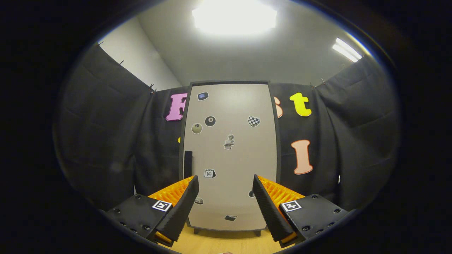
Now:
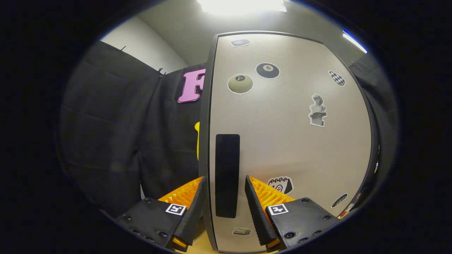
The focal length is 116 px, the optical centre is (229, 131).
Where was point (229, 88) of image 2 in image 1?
[191, 130]
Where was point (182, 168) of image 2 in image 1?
[167, 169]
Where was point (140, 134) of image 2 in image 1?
[135, 142]
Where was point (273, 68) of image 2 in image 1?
[213, 119]
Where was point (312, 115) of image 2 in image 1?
[225, 145]
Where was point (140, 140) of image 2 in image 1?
[134, 146]
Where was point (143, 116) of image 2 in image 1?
[137, 128]
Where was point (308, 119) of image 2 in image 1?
[223, 146]
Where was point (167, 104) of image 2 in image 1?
[157, 120]
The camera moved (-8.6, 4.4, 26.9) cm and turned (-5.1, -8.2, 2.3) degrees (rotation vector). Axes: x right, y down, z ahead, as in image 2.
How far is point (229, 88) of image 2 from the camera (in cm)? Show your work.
In image 1: (191, 130)
Lens distortion: too large to triangulate
Depth ≈ 18.6 cm
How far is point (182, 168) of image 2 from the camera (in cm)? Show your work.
In image 1: (167, 169)
Lens distortion: too large to triangulate
Depth ≈ 67.2 cm
